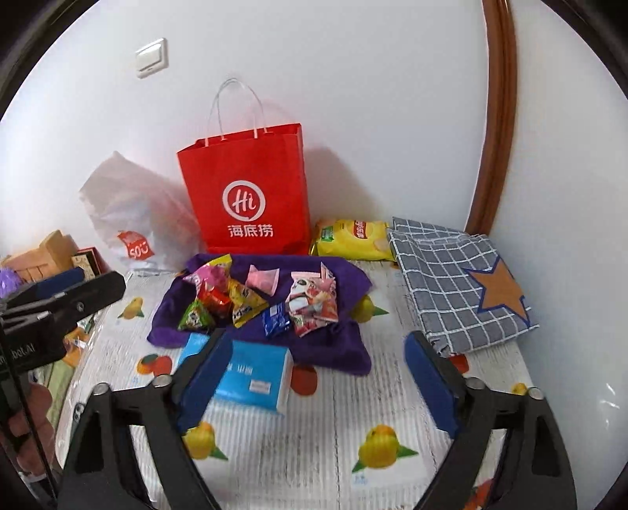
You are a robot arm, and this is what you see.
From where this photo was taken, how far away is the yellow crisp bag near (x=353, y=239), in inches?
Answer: Around 19.6 inches.
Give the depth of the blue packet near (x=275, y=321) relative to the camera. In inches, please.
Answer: Around 14.6 inches.
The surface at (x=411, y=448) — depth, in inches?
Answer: Around 9.0 inches.
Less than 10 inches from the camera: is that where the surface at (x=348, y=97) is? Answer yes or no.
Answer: No.
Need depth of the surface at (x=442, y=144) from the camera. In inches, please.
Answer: Around 18.1 inches.
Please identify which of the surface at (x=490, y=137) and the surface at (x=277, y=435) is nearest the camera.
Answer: The surface at (x=277, y=435).
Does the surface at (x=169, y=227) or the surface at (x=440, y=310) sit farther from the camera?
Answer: The surface at (x=169, y=227).
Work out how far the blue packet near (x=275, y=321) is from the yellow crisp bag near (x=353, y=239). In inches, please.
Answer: Around 9.3 inches.
